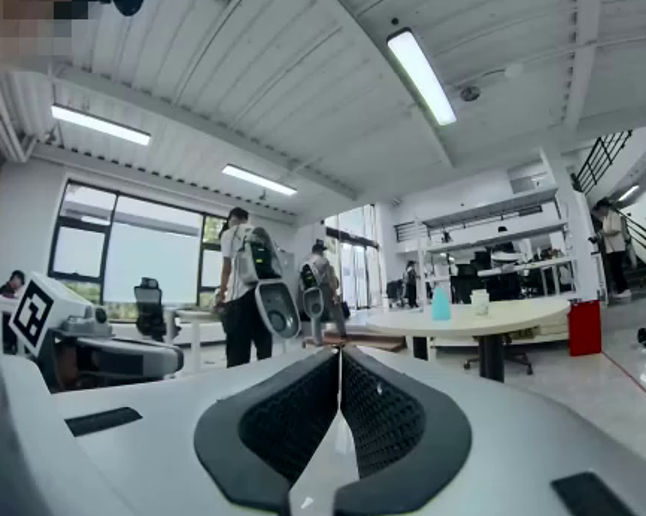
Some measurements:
The point at column 239, row 143 is more remote from the camera than the point at column 209, row 78 by 0.91 m.
Depth comparison of the blue vessel located at column 443, row 304 and the point at column 491, row 178: the farther is the point at column 491, row 178.
Along the camera's viewing axis, the point at column 327, row 82 is 1.85 m out.
From where the picture was taken, the point at column 135, row 293 is about 2.73 m away.
Along the camera's viewing axis, the point at column 434, row 48 is 1.36 m out.
